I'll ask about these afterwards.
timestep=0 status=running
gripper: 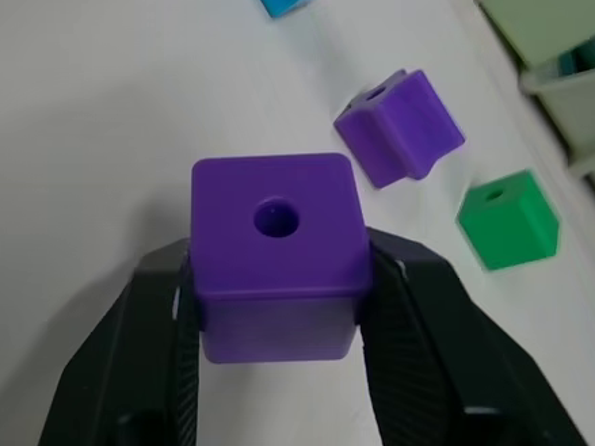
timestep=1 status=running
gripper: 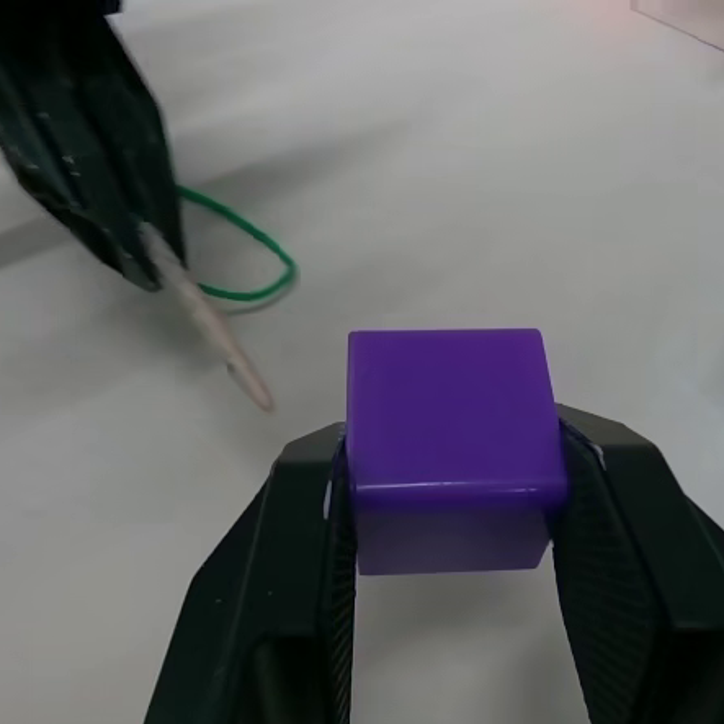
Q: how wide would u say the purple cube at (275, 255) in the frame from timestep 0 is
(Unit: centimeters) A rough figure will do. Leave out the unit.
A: 3
